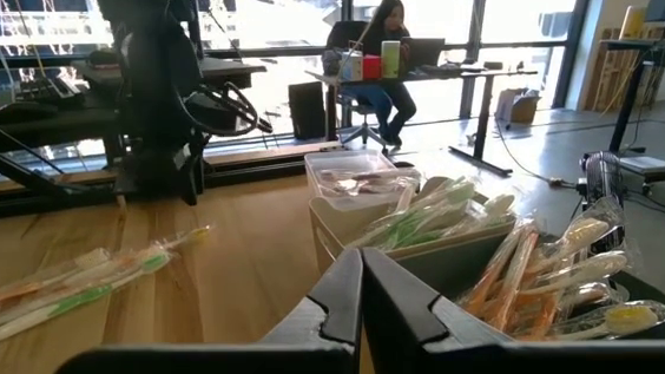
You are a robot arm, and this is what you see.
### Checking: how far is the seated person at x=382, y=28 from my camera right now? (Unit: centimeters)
261.1 cm

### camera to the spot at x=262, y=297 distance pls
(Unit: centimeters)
39.9 cm

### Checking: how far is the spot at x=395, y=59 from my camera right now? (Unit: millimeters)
2440 mm

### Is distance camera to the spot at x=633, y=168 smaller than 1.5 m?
No

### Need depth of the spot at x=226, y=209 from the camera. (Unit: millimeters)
596 mm

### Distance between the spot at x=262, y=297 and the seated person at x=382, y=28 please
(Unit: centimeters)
254.3 cm

